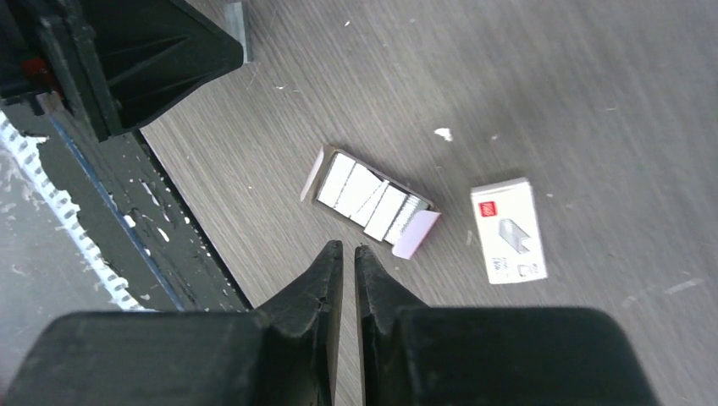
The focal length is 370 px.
Q: Relative to my gripper, is the box seen at (x=502, y=200) on the left or the right?
A: right
Q: How far into the scene is the box seen at (x=502, y=200), counting from the camera?
A: 0.194 meters
